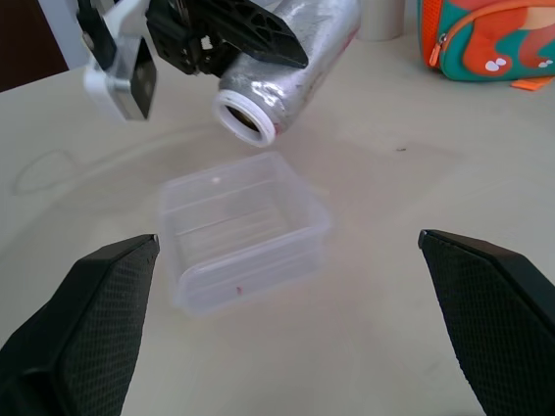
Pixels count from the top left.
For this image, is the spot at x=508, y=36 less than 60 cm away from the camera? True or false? True.
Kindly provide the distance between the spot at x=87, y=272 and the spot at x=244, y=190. About 277 mm.
